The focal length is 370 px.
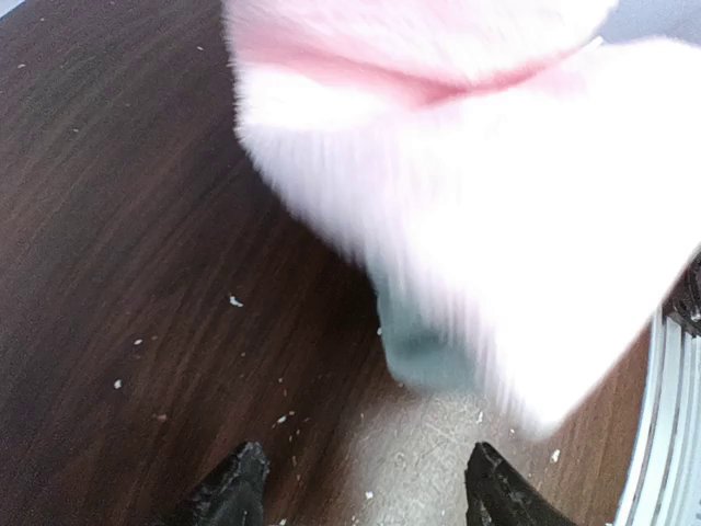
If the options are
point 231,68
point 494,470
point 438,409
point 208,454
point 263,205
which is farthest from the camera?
point 231,68

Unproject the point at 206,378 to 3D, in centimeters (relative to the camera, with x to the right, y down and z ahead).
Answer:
(-6.5, 4.5, 14.4)

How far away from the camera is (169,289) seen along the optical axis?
154 mm

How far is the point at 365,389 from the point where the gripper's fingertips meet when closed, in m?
0.063

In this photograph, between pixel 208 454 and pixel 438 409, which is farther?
pixel 438 409

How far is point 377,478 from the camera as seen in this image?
142 millimetres

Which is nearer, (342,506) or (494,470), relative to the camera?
(494,470)

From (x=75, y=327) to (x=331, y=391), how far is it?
0.125m

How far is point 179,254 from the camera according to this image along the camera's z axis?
0.161 m

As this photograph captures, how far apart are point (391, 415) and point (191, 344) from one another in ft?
0.306

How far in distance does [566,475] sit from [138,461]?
0.686ft

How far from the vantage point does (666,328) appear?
21.0cm

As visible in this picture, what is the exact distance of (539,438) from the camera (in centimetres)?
16.2

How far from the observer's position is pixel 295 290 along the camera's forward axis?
0.547ft

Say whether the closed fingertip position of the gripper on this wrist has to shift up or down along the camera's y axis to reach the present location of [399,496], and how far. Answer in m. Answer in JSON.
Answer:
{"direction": "down", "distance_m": 0.044}

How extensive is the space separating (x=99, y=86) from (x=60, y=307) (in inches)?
6.32

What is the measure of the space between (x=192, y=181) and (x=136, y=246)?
45 millimetres

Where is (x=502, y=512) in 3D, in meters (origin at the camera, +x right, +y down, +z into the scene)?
(0.030, 0.051, 0.064)

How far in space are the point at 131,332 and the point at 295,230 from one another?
0.092m

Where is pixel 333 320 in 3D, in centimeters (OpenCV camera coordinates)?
(-1.2, 2.1, 16.5)

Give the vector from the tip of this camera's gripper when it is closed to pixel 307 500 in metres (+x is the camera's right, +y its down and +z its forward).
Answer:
(-0.023, 0.041, 0.040)

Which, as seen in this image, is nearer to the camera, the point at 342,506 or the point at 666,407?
the point at 342,506

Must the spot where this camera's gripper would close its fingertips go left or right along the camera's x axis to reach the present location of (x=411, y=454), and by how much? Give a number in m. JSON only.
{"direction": "right", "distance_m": 0.022}

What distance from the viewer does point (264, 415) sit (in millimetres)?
143

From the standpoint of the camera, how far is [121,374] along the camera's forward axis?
5.33 inches

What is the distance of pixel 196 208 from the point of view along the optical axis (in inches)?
6.76

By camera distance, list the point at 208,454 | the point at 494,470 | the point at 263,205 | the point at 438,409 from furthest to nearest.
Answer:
the point at 263,205, the point at 438,409, the point at 208,454, the point at 494,470
